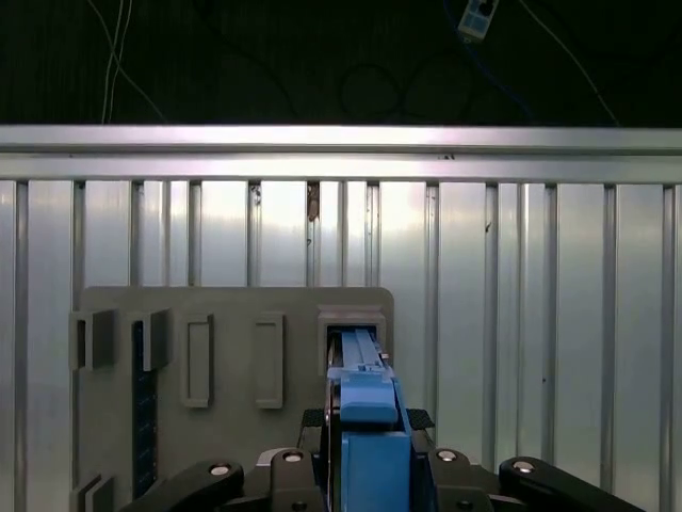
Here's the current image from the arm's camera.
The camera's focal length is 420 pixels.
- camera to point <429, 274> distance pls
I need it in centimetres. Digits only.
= 28.6
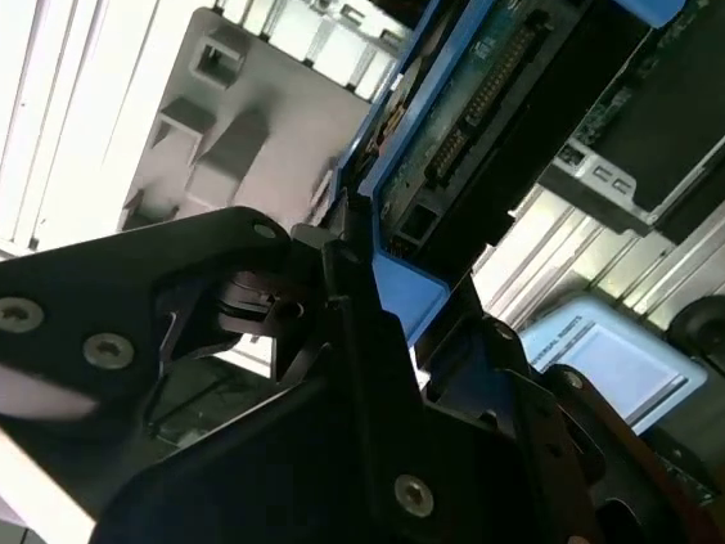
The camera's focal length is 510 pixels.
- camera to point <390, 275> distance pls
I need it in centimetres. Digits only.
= 12.1
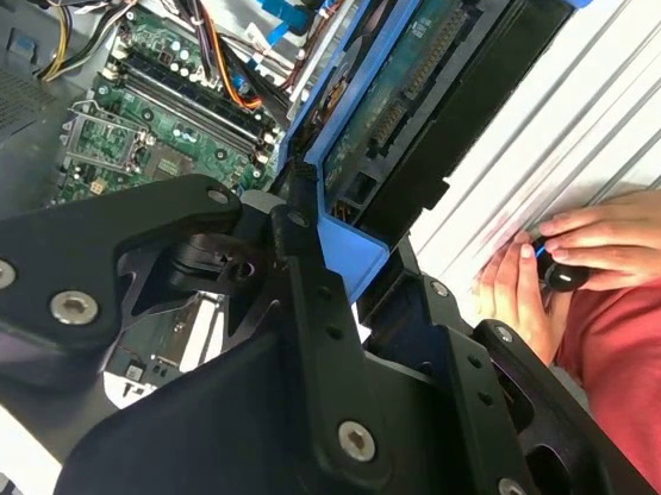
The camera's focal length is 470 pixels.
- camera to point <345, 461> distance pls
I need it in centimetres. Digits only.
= 6.0
